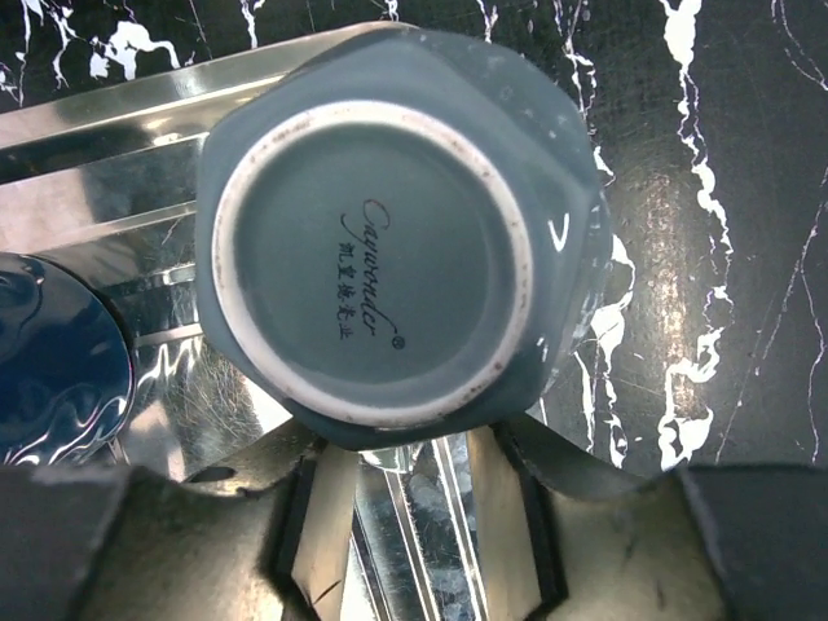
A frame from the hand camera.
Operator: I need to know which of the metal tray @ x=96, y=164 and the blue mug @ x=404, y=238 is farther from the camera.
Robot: The metal tray
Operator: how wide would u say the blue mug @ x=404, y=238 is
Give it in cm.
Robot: About 6.5cm
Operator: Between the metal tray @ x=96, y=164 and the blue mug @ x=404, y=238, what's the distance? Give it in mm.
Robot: About 160mm
